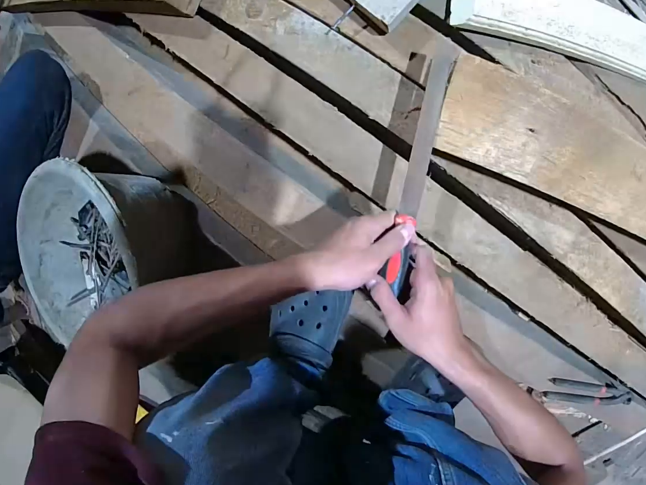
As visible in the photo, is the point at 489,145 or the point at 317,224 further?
the point at 317,224

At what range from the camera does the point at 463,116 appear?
345 millimetres

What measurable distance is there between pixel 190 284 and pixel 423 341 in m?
0.227

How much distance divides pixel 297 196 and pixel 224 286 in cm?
19.3

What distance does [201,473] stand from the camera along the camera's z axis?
17.9 cm

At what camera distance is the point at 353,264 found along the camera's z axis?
0.349 metres

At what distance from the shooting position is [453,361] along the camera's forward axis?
329mm

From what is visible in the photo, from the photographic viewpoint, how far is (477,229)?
0.446m

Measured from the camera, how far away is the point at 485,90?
33.5 centimetres

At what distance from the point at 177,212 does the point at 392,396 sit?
419 mm

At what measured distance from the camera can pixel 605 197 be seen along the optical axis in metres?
0.333

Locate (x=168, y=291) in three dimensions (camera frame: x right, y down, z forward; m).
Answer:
(-0.139, 0.044, 0.298)

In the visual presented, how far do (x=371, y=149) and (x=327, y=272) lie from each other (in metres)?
0.182

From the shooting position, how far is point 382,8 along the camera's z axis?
33.9 centimetres

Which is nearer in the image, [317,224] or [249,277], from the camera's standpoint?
[249,277]

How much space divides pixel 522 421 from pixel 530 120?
0.334 meters

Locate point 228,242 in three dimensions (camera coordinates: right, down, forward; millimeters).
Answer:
(-151, 2, 559)

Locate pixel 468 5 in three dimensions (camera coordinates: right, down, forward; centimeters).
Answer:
(16.5, -29.0, 33.9)

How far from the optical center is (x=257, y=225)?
616 mm

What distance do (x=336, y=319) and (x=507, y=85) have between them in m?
0.371
